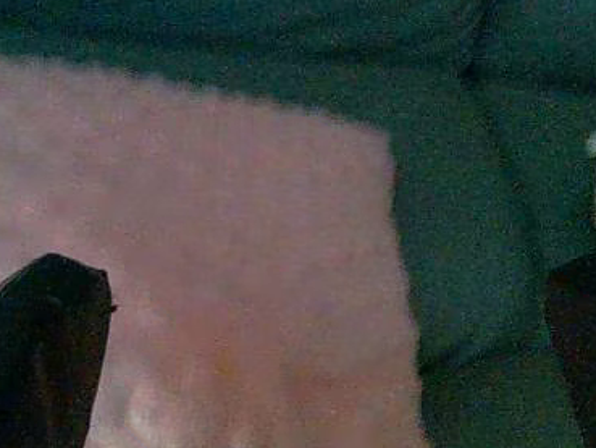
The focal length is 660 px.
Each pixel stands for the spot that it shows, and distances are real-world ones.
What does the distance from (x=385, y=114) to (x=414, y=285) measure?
0.456 ft

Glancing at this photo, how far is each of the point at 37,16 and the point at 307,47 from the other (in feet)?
0.631

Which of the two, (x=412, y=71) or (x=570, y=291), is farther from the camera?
(x=412, y=71)

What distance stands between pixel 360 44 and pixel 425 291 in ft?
0.761

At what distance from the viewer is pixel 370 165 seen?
30.4 cm

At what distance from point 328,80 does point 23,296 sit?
0.379 m

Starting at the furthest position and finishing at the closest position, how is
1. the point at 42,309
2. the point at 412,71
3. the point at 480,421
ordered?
the point at 412,71
the point at 480,421
the point at 42,309

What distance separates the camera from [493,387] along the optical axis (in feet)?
0.899

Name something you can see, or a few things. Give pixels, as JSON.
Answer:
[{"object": "pillow", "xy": [168, 264]}]

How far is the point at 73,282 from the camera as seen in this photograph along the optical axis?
89 mm

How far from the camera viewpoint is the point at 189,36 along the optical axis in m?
0.463

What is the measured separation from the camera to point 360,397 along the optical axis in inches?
7.75

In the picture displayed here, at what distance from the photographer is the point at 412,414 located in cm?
20.9

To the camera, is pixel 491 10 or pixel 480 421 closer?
pixel 480 421

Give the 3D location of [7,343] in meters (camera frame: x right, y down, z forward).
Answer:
(-0.031, 0.013, 0.069)

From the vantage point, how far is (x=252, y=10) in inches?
17.96

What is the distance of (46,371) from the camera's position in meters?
0.070

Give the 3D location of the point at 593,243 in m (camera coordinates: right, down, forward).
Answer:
(0.159, 0.011, 0.353)
